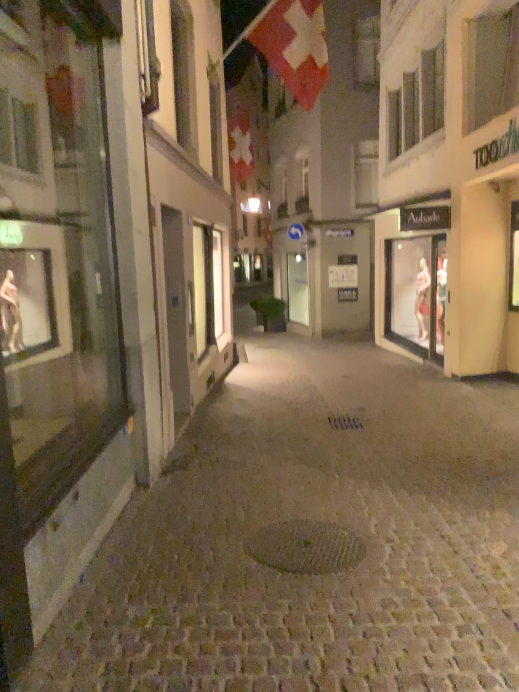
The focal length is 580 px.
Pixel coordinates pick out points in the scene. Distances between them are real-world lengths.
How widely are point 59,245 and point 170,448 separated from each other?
211 cm

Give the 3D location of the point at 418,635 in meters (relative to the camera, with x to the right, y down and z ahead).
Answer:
(0.69, 1.28, 2.49)

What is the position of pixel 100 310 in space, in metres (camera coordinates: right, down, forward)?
(-1.13, -0.20, 4.12)

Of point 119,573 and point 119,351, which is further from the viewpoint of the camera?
point 119,351

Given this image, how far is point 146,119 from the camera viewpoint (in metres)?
4.53

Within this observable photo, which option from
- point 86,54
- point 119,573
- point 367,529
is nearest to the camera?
point 119,573

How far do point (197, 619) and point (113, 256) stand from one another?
2516mm

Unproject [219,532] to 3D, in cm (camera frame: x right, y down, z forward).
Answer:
(-24, 119, 354)

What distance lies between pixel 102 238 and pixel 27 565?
89.5 inches

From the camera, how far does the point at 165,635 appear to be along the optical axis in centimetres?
248

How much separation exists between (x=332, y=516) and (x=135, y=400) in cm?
170

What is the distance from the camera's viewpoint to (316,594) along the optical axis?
2.83m

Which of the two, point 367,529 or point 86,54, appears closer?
point 367,529

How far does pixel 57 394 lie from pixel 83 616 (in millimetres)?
1912

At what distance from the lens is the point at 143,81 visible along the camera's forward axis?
177 inches

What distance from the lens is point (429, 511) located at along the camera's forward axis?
3.85 meters

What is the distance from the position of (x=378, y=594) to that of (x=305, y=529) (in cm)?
81

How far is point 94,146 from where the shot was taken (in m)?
3.95

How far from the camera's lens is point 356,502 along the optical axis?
13.2 feet

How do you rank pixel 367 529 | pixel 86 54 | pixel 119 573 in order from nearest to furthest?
pixel 119 573, pixel 367 529, pixel 86 54

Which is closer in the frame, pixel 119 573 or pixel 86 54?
pixel 119 573

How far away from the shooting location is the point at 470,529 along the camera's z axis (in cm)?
355

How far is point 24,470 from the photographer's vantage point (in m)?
2.74
